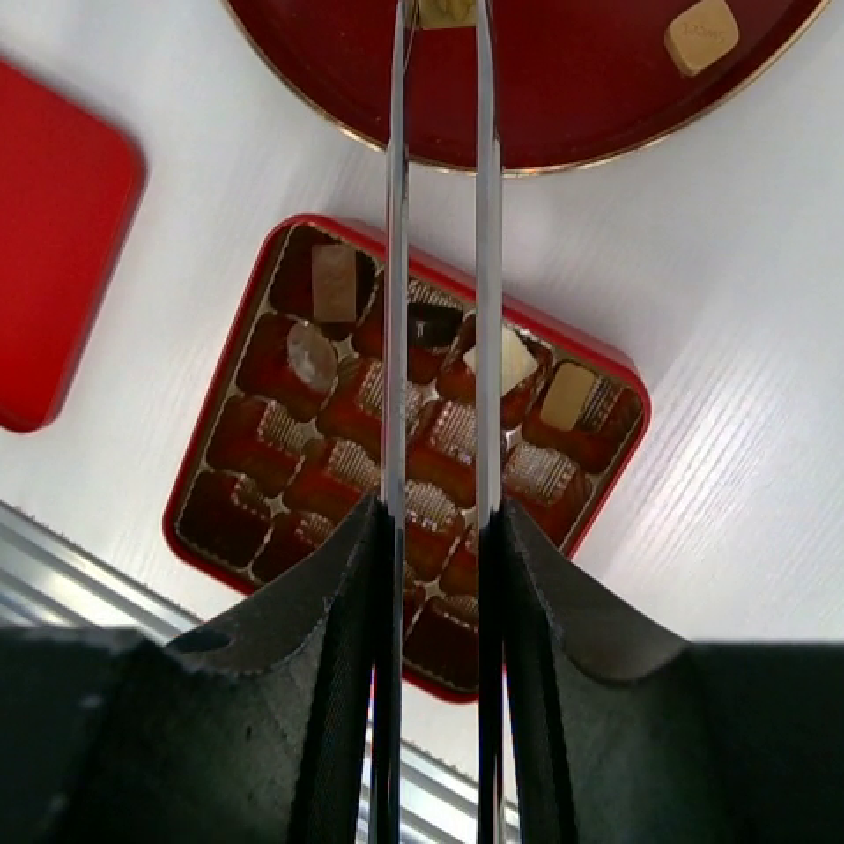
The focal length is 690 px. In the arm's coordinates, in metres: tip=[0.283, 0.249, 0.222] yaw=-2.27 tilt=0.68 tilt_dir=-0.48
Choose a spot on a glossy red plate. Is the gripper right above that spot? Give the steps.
Glossy red plate: pixel (589, 80)
Spot straight below the gripper: (518, 380)
Error right in the picture ≈ 0.028 m
Error up in the picture ≈ 0.135 m
Picture right, in the arm's axes = (cos(yaw), sin(yaw)) = (cos(-2.27), sin(-2.27)) = (-0.644, -0.765)
Picture up, in the arm's axes = (-sin(yaw), cos(yaw)) = (0.765, -0.644)
Move = error right × picture right + error up × picture up = 0.028 × (-0.644, -0.765) + 0.135 × (0.765, -0.644) = (0.085, -0.108) m
Target = tip + move = (0.283, 0.249) + (0.085, -0.108) = (0.368, 0.141) m
Length of the move = √(0.085² + (-0.108)²) = 0.137 m
Lined up (within 0.02 m)? 0.137 ≥ 0.02, so no
